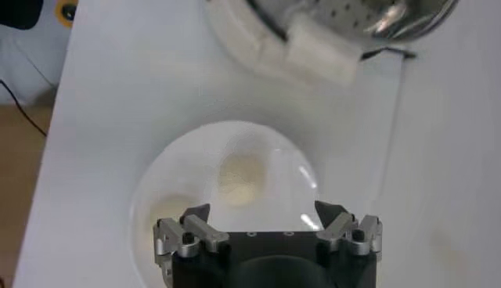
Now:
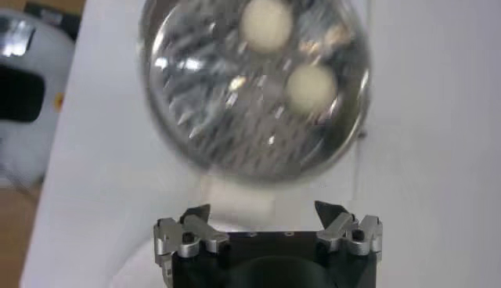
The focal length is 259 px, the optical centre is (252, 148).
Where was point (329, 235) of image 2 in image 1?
on the gripper
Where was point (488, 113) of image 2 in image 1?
out of view
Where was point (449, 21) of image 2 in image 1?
out of view
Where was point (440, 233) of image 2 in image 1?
[467, 175]
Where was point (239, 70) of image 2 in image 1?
out of view
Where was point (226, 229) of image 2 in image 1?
[267, 137]
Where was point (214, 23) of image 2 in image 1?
out of view
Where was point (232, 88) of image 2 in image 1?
out of view
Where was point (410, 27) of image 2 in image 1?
out of view
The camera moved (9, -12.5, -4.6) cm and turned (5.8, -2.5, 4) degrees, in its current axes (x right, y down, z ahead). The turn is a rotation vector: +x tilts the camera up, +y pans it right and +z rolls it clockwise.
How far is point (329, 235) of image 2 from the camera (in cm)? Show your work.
Match in image 1: it moves with the camera, so can't triangulate
Depth by eye ≈ 15.8 cm
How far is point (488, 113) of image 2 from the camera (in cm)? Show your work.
Match in image 1: out of view, so can't triangulate
Depth by eye ≈ 72.6 cm
